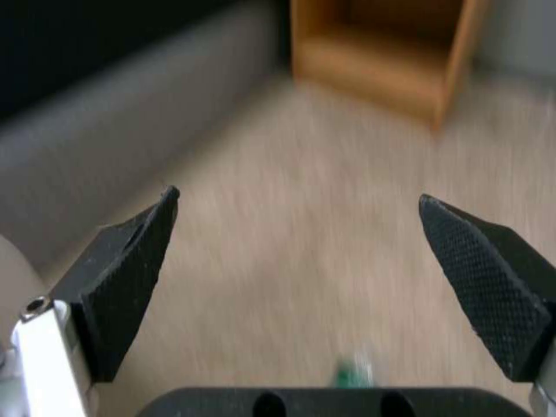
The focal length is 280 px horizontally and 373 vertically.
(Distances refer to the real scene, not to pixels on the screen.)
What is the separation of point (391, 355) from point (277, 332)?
132 millimetres

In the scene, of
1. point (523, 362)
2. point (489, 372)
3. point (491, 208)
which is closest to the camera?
point (523, 362)

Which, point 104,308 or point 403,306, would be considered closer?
point 104,308

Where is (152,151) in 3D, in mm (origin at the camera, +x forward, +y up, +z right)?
(553, 87, -247)

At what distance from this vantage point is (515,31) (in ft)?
2.17

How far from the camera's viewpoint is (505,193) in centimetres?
44.3

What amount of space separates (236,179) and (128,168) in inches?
8.12

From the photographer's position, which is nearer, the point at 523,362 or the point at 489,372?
the point at 523,362

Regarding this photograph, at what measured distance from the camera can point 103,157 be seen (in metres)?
0.48

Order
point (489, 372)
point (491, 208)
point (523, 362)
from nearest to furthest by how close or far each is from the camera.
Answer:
point (523, 362), point (489, 372), point (491, 208)

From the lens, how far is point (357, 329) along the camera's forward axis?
1.108ft

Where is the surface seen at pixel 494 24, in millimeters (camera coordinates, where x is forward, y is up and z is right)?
(686, 343, 529)

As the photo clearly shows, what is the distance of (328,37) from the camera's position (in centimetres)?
74.4

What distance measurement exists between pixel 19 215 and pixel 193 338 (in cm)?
29.9

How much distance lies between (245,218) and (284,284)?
0.372ft

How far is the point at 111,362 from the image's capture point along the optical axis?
7.9 centimetres

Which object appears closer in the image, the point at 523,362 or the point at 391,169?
the point at 523,362

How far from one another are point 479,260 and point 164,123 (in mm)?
568

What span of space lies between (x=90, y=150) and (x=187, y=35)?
23.6 cm

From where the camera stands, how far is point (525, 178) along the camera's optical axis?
0.46 meters

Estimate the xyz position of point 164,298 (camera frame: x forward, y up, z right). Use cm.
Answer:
(38.2, -8.9, -15.5)

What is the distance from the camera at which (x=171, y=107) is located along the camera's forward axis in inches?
21.93

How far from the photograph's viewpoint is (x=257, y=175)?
1.654 ft
